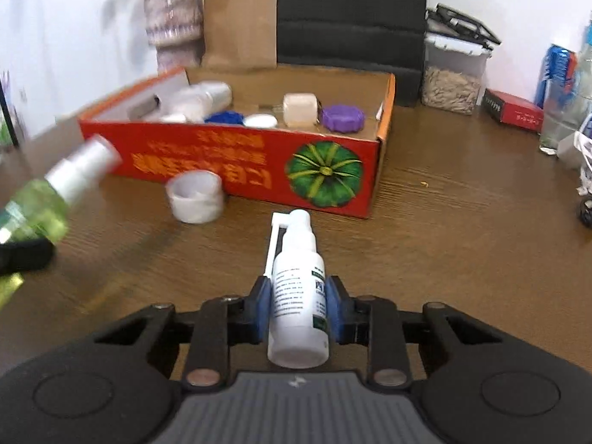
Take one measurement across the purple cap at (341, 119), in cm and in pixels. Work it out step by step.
Real span: about 5.4 cm
Edge pixels: (321, 119), (364, 119)
Span in pixels = 364 - 321 = 43 px
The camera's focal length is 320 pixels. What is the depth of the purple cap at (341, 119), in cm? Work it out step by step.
Depth = focal length * real span / span in pixels = 320 * 5.4 / 43 = 40.2 cm
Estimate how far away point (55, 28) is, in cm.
80.5
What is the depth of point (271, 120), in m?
0.383
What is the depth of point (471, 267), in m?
0.211
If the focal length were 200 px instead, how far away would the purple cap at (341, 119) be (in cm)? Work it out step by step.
Depth = focal length * real span / span in pixels = 200 * 5.4 / 43 = 25.1 cm
